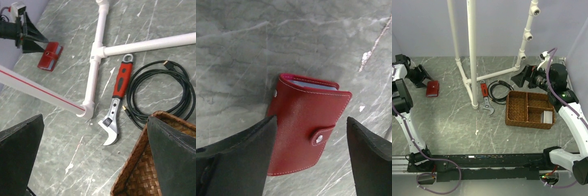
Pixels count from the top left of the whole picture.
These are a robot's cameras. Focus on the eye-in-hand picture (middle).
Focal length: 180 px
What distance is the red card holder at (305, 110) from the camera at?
about 0.153 m
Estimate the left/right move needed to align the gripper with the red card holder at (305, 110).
0.005 m to the left
